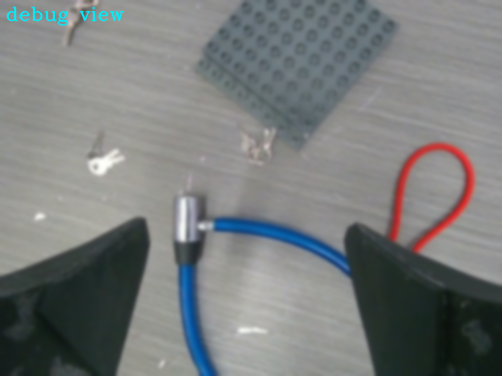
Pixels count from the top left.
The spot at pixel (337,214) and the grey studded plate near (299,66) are 0.138 m apart.
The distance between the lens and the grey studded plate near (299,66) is 0.305 m.
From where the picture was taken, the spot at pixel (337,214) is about 0.311 m away.
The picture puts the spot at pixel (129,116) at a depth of 0.333 m.
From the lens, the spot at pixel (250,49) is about 0.305 m away.
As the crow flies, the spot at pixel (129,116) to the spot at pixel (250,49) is 0.134 m.
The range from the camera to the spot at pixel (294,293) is 0.308 m.
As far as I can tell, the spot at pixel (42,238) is 0.330 m from the camera.
